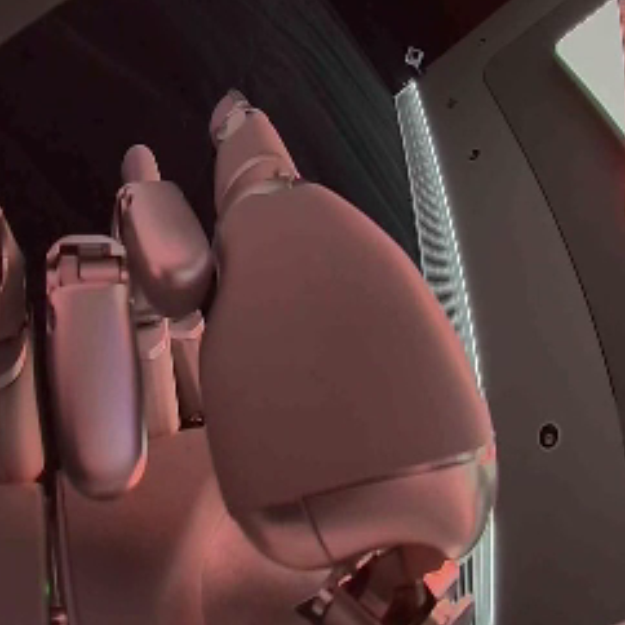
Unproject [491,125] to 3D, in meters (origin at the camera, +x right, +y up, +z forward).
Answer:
(1.304, 0.964, 2.155)

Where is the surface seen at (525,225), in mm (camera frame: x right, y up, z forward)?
(1220, 328, 1791)

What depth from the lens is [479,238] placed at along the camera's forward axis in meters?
1.980

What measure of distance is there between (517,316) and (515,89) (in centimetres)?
135.8

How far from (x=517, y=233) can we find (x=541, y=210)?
0.171 meters

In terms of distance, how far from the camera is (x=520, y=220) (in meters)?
1.817

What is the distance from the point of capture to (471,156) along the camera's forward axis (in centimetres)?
220.7

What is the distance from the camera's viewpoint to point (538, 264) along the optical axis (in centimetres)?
167.5

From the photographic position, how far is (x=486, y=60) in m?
2.348

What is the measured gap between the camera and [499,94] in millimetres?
2169

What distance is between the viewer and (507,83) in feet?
7.031

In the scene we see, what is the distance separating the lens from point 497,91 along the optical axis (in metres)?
2.191

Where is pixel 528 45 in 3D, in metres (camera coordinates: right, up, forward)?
(1.732, 1.469, 2.080)

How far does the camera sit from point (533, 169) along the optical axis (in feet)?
6.037

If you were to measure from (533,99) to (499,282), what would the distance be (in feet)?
3.570
